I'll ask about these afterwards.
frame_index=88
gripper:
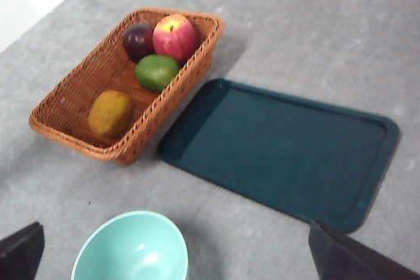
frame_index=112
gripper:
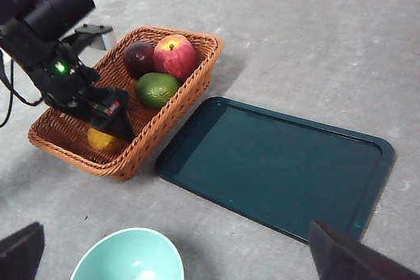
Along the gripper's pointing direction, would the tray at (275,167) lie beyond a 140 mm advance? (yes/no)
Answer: Yes
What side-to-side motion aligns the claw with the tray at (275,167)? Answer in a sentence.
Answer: Measured sideways from the fingers, the position of the tray at (275,167) is 124 mm to the right.
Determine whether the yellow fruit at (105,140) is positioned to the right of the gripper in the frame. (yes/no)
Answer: No
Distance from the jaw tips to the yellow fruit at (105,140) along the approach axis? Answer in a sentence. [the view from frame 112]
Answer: Measured along the approach axis, the fingertips are short of the yellow fruit at (105,140) by 374 mm.
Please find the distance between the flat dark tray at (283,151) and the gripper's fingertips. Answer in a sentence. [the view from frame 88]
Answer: The flat dark tray at (283,151) is located 347 mm from the end effector's fingertips.
